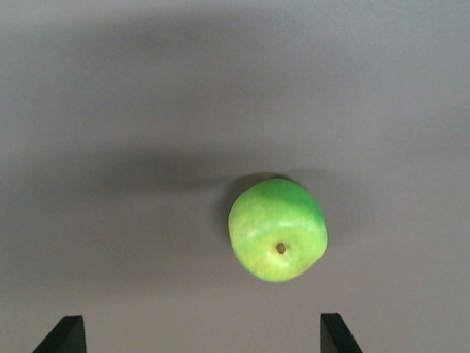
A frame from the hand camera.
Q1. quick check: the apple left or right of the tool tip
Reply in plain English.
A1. Right, no doubt.

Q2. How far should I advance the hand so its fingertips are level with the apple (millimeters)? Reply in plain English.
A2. Still 145mm.

